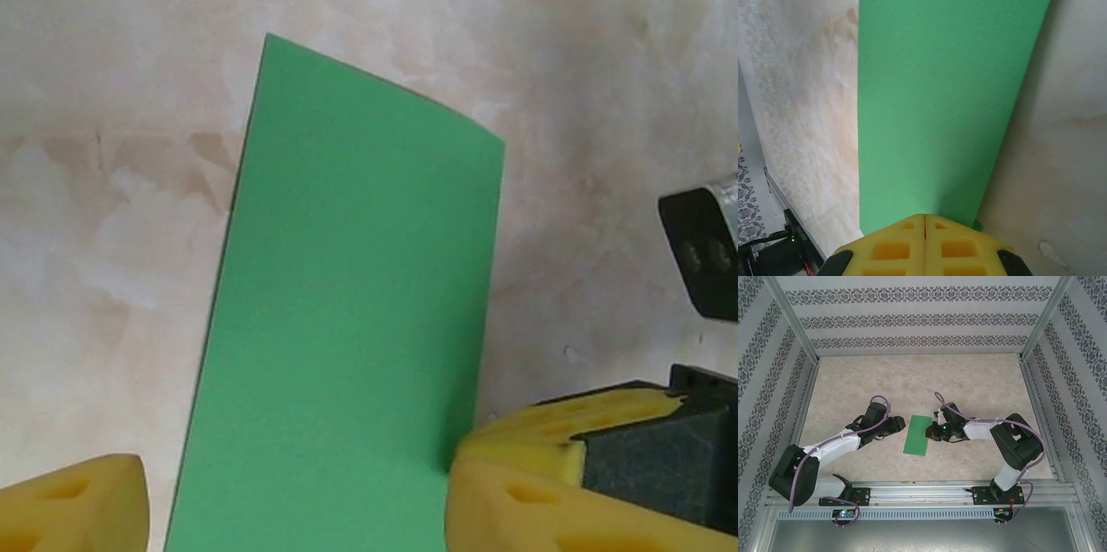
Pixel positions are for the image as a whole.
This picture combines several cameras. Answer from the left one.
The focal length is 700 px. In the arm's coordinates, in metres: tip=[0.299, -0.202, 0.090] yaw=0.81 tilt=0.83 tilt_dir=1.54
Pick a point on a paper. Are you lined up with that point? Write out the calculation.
Paper: at (348, 374)
Spot straight below the gripper: (77, 408)
Offset right in the image: about 0.080 m
Offset up in the image: about 0.002 m
Image right, in the arm's axes = (cos(yaw), sin(yaw)) = (cos(0.81), sin(0.81)) = (0.689, 0.724)
Image up, in the arm's axes = (-sin(yaw), cos(yaw)) = (-0.724, 0.689)
Move = offset right * image right + offset up * image up = 0.080 * (0.689, 0.724) + 0.002 * (-0.724, 0.689) = (0.054, 0.059) m
Goal = tip + move = (0.299, -0.202) + (0.054, 0.059) = (0.353, -0.143) m
Length of the move = sqrt(0.054^2 + 0.059^2) = 0.080 m
Lined up (within 0.02 m)? 0.080 >= 0.02, so no
